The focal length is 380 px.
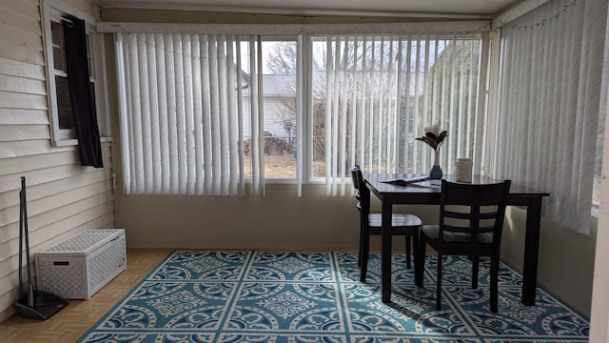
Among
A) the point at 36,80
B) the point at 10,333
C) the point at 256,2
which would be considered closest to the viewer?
the point at 10,333

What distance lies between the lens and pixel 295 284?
3.04 m

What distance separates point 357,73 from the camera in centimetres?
367

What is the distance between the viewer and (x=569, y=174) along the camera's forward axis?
8.39 feet

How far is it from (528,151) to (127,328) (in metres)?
3.16

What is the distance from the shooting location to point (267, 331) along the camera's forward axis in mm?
2344

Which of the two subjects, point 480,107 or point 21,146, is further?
point 480,107

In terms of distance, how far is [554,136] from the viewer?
2.71 metres

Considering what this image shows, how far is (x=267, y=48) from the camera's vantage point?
3730mm

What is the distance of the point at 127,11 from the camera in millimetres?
3693

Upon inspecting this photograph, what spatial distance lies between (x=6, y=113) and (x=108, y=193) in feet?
4.80

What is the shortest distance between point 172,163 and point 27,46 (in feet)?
4.93

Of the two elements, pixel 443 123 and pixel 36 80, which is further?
pixel 443 123

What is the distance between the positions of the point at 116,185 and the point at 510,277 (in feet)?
12.4

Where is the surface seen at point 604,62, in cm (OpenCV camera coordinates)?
(180, -65, 229)

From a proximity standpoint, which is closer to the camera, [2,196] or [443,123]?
[2,196]

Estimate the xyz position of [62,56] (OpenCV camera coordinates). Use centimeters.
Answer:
(-201, -95, 315)

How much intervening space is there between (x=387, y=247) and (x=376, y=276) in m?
0.62

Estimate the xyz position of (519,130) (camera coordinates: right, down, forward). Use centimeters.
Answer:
(178, -34, 315)

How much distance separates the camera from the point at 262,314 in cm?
254

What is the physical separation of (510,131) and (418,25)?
128 centimetres

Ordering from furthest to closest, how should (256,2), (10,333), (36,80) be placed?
(256,2)
(36,80)
(10,333)

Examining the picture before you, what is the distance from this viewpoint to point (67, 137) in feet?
10.3
